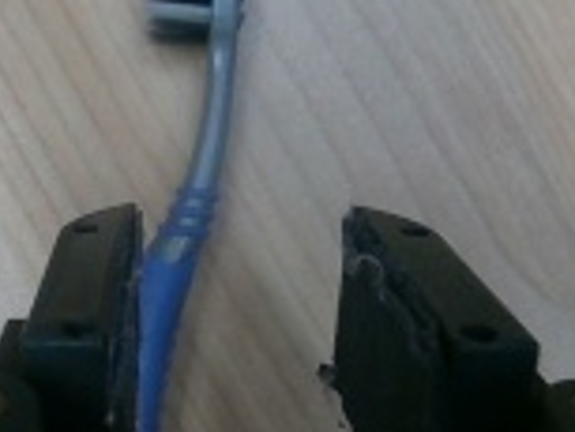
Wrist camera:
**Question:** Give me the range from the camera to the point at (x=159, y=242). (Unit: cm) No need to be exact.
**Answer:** That's 14 cm.

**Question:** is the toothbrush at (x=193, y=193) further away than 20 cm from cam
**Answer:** No

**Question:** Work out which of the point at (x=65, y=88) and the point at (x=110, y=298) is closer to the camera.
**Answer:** The point at (x=110, y=298), by the look of it.

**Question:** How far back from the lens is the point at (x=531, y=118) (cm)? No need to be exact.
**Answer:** The depth is 16 cm.

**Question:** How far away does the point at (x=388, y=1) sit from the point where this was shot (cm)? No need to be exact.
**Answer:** The point at (x=388, y=1) sits about 16 cm away.

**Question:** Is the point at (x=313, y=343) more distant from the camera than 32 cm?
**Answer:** No

